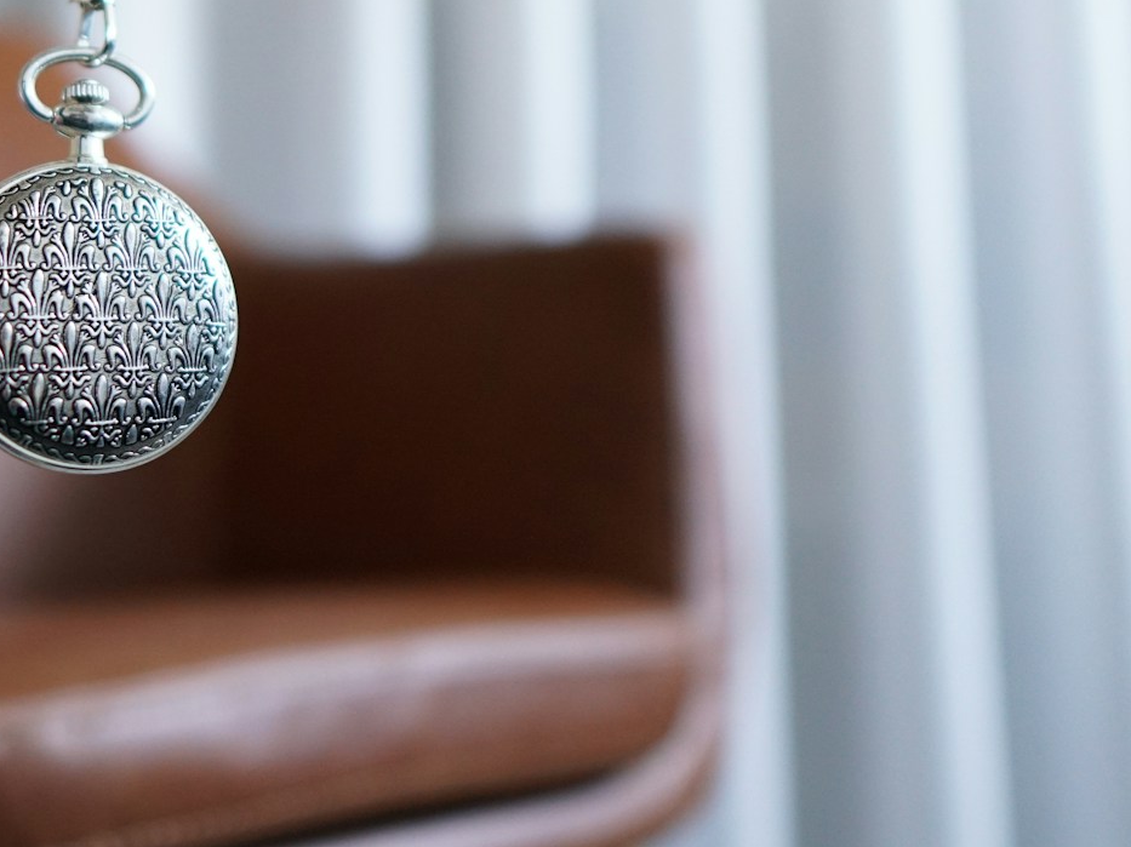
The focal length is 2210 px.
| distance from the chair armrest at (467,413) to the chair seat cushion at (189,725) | 0.403 m |
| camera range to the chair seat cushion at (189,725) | 0.861 m |
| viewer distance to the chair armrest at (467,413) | 1.224 m |
